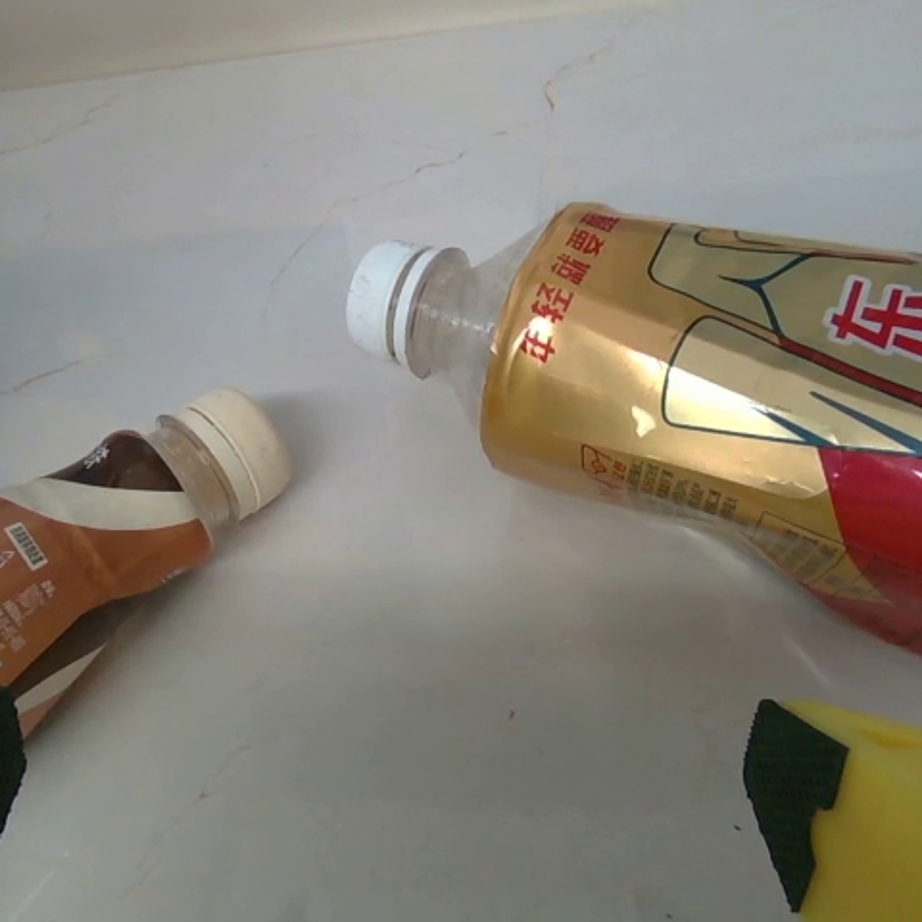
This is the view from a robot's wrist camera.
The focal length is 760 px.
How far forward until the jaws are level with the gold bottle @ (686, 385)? 55 millimetres.
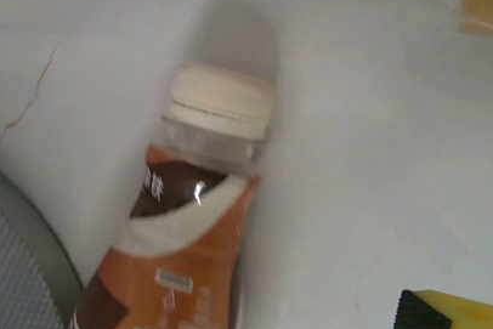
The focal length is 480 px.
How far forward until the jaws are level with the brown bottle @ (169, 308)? 32 millimetres.
